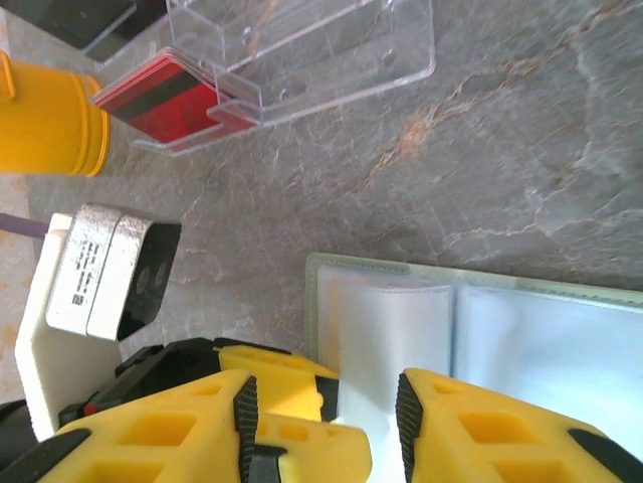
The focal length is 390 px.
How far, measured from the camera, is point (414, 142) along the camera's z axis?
0.164 meters

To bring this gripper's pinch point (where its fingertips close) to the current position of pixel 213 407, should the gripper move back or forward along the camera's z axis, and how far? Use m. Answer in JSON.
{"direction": "back", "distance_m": 0.022}

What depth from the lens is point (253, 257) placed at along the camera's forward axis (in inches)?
9.24

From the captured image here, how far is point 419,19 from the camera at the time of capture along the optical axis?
0.157 meters

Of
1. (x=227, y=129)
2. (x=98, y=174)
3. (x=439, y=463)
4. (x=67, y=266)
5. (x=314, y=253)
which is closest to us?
(x=439, y=463)

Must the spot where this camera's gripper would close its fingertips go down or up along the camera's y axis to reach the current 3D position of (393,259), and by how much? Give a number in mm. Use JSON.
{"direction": "up", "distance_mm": 26}

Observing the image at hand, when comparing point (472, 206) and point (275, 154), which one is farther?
point (275, 154)

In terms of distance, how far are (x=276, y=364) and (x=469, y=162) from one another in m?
0.119

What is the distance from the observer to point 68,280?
119mm

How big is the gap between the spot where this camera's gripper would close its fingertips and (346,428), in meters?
0.049

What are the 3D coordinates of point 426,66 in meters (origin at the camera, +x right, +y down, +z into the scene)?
(0.041, -0.069, 0.157)

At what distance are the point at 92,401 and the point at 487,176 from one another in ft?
0.525

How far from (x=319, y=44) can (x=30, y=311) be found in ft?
0.526

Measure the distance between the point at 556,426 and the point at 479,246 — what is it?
94mm

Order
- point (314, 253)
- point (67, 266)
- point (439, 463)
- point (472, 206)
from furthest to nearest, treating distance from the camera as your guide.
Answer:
point (314, 253)
point (472, 206)
point (67, 266)
point (439, 463)

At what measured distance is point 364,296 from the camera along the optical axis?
163 millimetres

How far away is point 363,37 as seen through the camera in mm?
173

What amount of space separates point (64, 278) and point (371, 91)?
0.452ft

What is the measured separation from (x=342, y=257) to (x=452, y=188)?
63 millimetres

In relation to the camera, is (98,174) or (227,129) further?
(98,174)

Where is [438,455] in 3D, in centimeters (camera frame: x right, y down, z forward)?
(1.8, 3.5, 6.3)

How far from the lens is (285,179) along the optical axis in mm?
212

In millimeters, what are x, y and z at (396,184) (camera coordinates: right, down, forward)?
(31, -23, 171)

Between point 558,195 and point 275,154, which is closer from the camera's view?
point 558,195

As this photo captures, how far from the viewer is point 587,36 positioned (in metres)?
0.124

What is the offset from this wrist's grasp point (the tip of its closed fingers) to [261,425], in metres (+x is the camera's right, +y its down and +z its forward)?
(-0.020, 0.024, 0.030)

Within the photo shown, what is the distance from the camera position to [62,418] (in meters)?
0.124
